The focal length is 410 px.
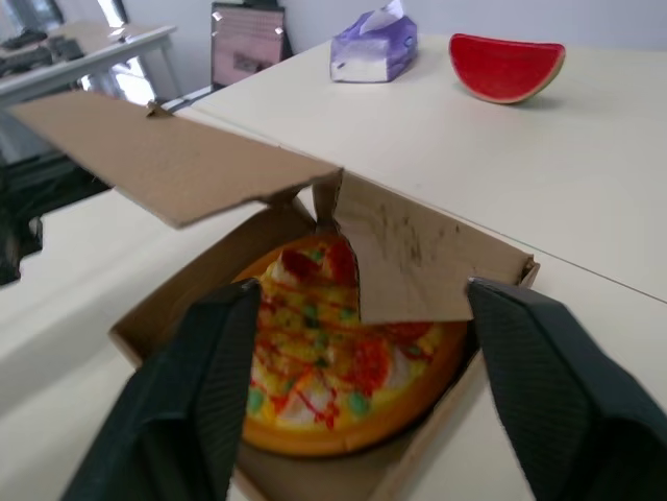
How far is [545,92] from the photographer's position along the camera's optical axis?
0.471 metres

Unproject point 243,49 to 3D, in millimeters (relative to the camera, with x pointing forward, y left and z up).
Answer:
(943, 207, 472)

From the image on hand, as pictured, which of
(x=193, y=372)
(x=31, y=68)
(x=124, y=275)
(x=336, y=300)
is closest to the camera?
(x=193, y=372)

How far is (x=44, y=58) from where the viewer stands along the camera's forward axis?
1.127m

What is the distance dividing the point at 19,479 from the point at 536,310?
29.9cm

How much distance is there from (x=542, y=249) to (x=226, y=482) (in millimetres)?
279

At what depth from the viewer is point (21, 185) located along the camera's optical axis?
0.205m

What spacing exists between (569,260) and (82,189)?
304mm

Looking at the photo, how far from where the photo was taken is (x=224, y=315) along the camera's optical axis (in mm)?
75

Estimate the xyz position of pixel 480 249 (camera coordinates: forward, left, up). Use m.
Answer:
(0.236, -0.085, 0.002)

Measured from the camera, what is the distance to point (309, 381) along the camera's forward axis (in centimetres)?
22.5

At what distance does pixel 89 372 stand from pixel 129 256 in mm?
129

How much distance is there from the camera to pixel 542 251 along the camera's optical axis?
29.0 cm

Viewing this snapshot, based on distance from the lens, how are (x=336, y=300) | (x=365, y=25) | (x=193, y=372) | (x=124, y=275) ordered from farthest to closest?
(x=365, y=25) → (x=124, y=275) → (x=336, y=300) → (x=193, y=372)

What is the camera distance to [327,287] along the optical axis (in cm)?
27.7

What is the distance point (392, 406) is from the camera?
0.209 m

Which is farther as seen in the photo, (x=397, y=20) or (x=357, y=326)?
(x=397, y=20)

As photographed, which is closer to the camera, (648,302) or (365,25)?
(648,302)

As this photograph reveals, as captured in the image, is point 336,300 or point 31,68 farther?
point 31,68

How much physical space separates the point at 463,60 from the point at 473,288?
1.509 feet

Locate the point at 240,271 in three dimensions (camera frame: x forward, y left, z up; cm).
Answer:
(31.8, 7.2, -1.4)

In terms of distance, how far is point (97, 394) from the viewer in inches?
10.79

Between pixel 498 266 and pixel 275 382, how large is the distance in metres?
0.144
